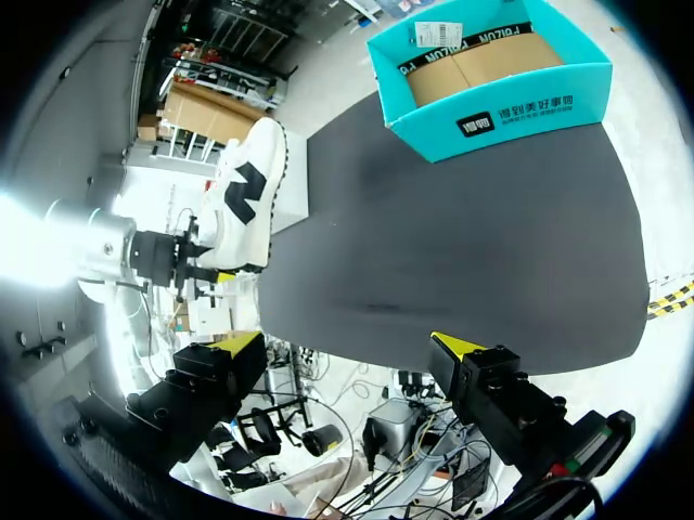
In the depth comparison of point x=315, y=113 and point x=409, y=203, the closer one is point x=409, y=203.
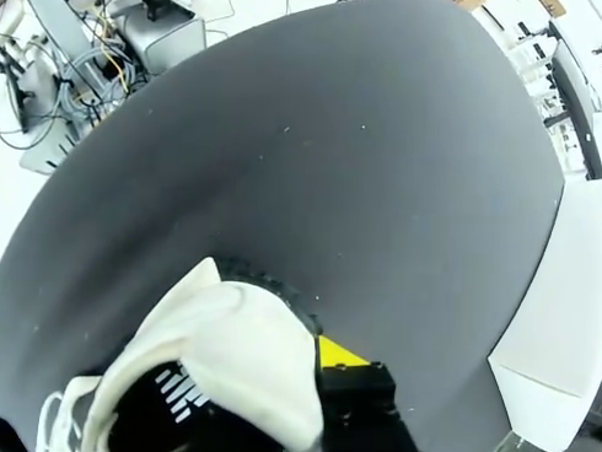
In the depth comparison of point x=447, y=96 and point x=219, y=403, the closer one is point x=219, y=403.
